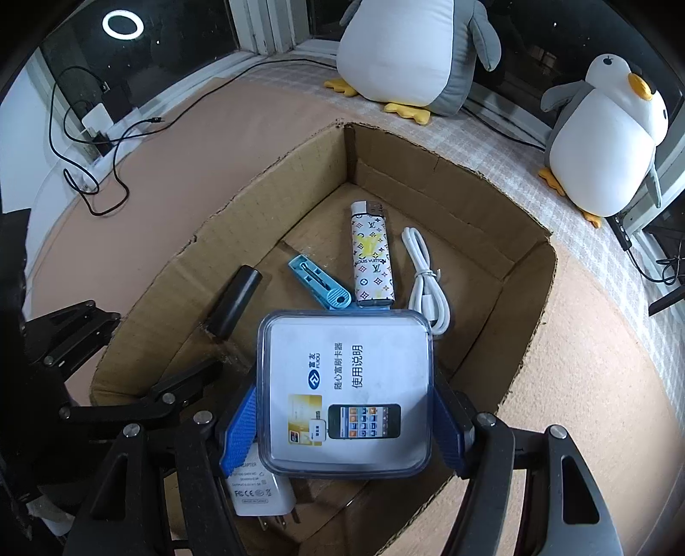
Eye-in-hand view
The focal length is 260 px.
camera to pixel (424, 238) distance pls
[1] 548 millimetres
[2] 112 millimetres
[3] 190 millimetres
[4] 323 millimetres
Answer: [3]
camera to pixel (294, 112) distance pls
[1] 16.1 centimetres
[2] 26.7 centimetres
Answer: [2]
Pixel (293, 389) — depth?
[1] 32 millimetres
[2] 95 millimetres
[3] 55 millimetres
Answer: [2]
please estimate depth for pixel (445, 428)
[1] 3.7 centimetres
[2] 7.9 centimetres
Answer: [2]
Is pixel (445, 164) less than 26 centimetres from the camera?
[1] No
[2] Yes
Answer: [2]
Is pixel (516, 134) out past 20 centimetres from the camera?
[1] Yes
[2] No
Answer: [1]
